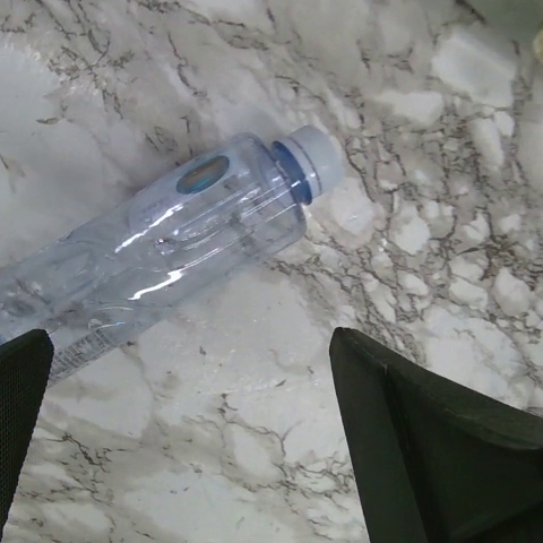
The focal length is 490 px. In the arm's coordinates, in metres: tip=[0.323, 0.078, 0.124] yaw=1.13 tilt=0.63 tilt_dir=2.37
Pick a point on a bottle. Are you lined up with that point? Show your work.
Bottle: at (148, 255)
Going straight down, the gripper lands at: (158, 274)
Offset right in the image ≈ -0.004 m
Offset up in the image ≈ 0.009 m
Image right, in the arm's axes = (cos(yaw), sin(yaw)) = (cos(1.13), sin(1.13)) = (0.427, 0.904)
Image up, in the arm's axes = (-sin(yaw), cos(yaw)) = (-0.904, 0.427)
Move = offset right × image right + offset up × image up = -0.004 × (0.427, 0.904) + 0.009 × (-0.904, 0.427) = (-0.010, 0.000) m
Goal = tip + move = (0.323, 0.078) + (-0.010, 0.000) = (0.313, 0.078) m
Length of the move = √((-0.010)² + 0.000²) = 0.010 m
Lined up (within 0.02 m)? 0.010 < 0.02, so yes
